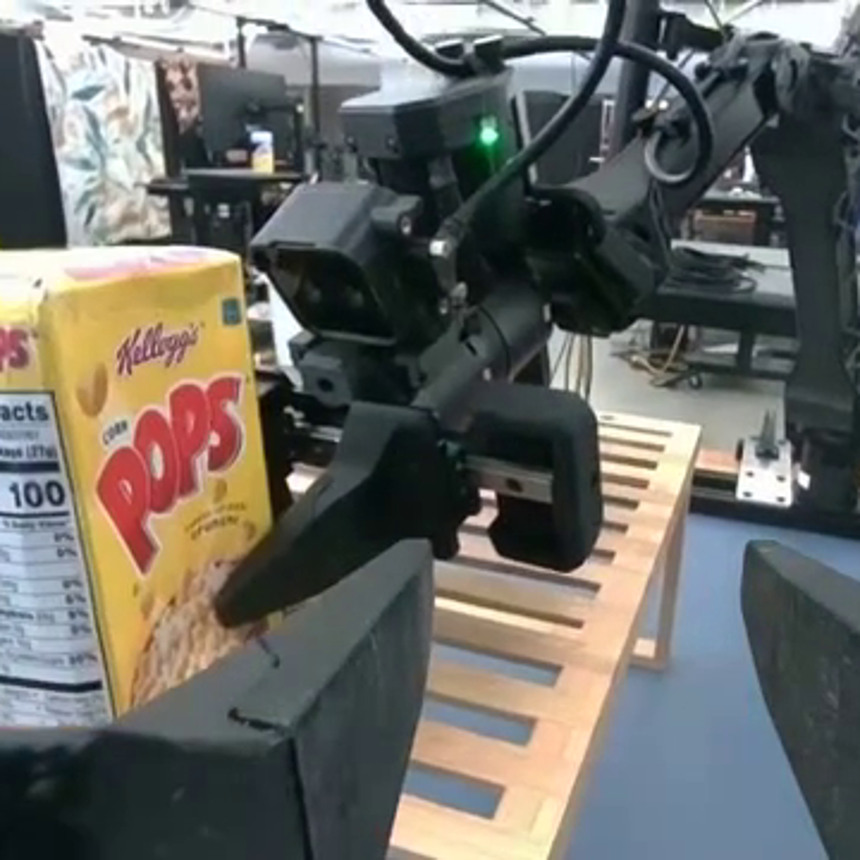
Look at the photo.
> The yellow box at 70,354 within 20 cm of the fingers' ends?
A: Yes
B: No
A
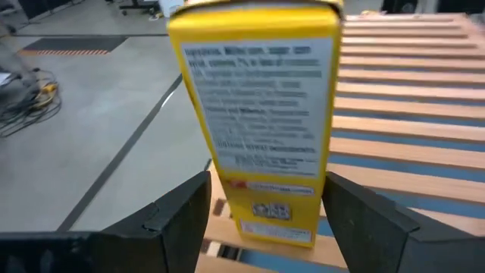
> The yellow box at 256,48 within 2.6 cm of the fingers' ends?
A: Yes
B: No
B
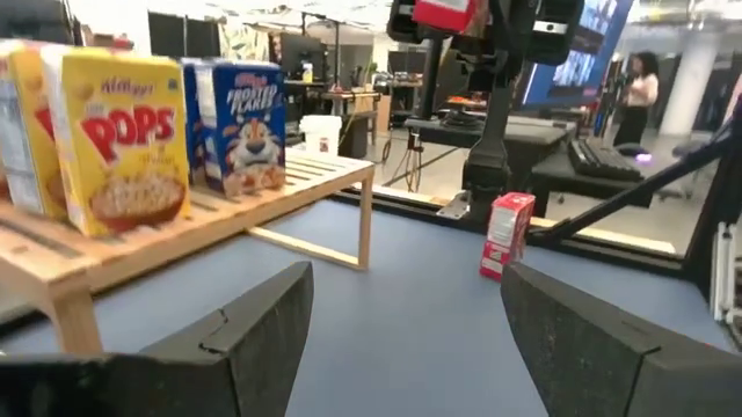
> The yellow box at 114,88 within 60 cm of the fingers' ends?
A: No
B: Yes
B
